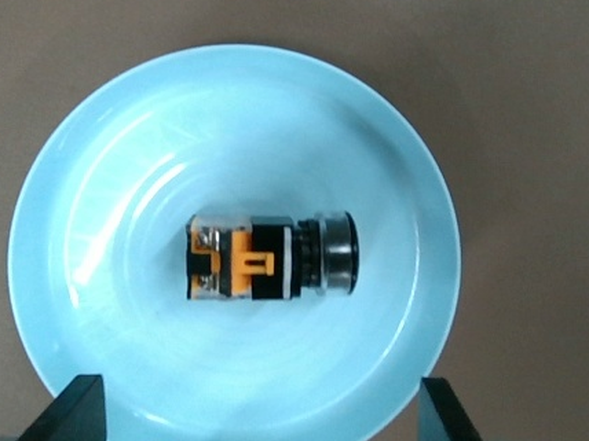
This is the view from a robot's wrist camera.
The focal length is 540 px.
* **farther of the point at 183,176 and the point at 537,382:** The point at 537,382.
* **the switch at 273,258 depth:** 20.1 cm.
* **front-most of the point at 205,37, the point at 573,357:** The point at 205,37.
